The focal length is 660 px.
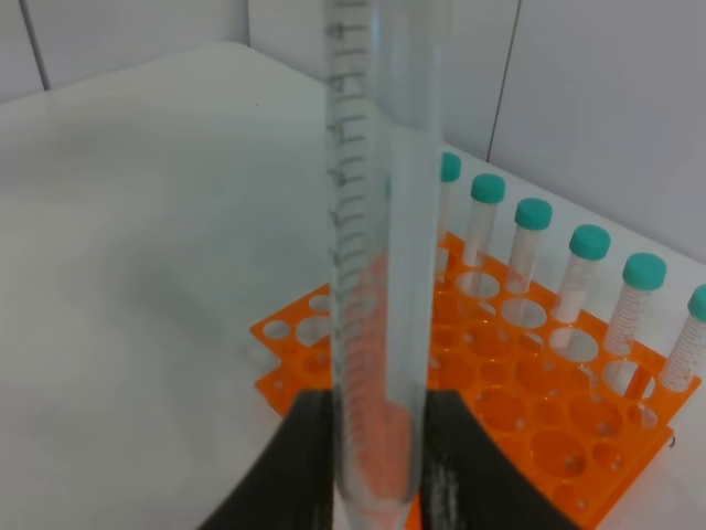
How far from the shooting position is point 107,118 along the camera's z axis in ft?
2.27

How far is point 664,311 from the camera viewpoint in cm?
50.2

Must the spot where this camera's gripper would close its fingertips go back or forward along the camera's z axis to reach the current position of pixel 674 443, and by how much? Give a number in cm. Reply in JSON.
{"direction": "back", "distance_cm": 2.4}

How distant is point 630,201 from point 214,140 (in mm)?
394

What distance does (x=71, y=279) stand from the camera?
1.634 ft

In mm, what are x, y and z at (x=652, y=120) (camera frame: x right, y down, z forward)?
(236, -116, 526)

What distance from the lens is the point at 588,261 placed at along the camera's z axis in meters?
0.37

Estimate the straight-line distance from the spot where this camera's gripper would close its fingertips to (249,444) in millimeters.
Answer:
292

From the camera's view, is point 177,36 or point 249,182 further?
point 177,36

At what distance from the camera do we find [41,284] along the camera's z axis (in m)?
0.49

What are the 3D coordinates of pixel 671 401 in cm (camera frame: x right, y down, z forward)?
(17.3, 7.1, 36.2)

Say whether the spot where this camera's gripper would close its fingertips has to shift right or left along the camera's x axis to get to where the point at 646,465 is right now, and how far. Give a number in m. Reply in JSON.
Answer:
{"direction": "right", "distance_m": 0.041}

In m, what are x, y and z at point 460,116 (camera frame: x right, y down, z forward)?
(0.109, -0.152, 0.663)

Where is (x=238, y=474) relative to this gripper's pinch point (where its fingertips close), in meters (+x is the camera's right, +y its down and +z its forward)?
(-0.068, 0.086, 0.261)

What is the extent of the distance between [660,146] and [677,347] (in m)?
0.23

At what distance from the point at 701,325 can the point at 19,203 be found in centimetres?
51.8

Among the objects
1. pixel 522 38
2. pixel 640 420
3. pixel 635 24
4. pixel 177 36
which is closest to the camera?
pixel 640 420

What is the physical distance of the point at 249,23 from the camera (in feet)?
2.81

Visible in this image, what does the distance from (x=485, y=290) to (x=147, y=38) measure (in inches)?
22.19

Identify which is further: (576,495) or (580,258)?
(580,258)

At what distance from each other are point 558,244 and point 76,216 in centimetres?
40.3

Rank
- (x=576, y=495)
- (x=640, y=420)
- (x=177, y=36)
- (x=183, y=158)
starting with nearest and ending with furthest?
(x=640, y=420)
(x=576, y=495)
(x=183, y=158)
(x=177, y=36)

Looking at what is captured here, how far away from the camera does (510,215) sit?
0.58 meters

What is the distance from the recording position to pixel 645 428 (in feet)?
0.34

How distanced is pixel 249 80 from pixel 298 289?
0.38 metres

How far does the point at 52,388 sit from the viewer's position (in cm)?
42.0

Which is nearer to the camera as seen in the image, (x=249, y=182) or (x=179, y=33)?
(x=249, y=182)
